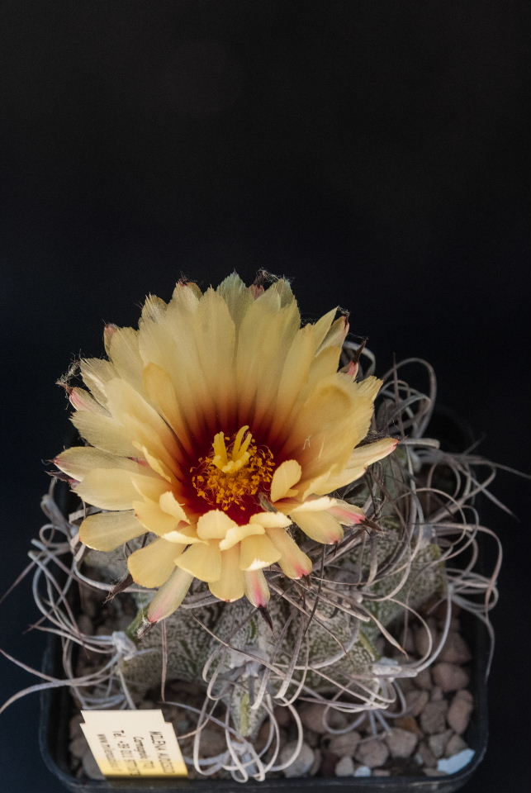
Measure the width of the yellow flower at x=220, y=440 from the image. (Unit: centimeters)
I'd say 6.1 cm.
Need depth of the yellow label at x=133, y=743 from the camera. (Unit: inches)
I'd say 13.3 in.
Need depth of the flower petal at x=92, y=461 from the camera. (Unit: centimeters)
About 29.7 cm from the camera.
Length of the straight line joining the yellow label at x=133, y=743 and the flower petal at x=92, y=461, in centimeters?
Around 7.1 cm, point to point.
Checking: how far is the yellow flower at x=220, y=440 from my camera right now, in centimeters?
It's 30.0 cm away.
